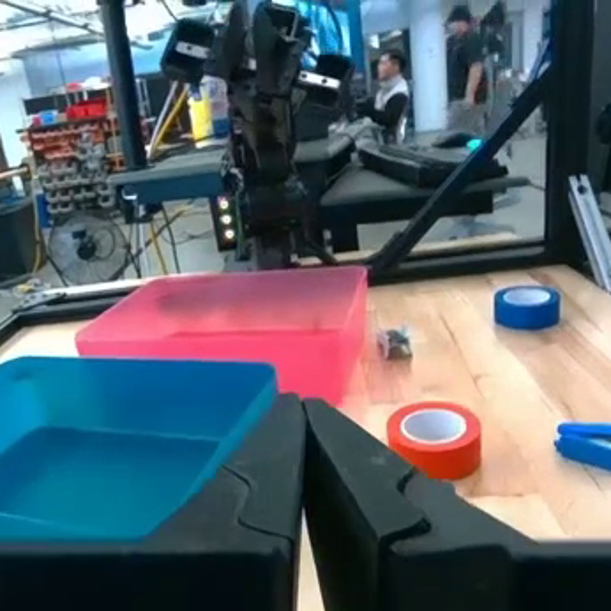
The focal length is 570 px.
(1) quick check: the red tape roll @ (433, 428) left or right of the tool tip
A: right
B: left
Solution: A
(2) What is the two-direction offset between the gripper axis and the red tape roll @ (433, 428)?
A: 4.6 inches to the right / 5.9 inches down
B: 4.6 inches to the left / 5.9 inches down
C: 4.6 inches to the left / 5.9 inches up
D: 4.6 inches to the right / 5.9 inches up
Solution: A
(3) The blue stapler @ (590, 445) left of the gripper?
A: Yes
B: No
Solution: B
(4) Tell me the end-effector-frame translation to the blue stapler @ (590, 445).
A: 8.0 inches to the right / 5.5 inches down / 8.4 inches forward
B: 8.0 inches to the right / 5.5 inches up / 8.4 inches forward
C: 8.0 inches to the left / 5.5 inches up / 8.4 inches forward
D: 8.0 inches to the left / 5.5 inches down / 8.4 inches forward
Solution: A
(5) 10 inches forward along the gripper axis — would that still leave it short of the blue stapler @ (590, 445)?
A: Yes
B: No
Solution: B
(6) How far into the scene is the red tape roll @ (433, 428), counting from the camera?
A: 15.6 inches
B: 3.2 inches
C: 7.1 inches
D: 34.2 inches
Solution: A
